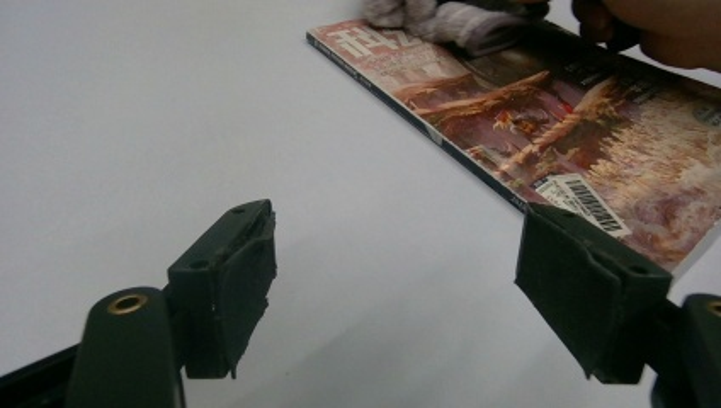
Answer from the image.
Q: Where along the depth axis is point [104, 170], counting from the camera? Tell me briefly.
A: It's roughly 17.1 centimeters from the lens.
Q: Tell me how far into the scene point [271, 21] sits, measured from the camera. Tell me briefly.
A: 29.5 centimeters from the camera.
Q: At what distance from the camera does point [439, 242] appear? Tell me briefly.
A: About 16.0 centimeters.
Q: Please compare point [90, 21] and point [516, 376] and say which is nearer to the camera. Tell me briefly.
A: That's point [516, 376].
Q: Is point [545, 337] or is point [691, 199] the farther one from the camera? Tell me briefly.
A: Point [691, 199] is farther.
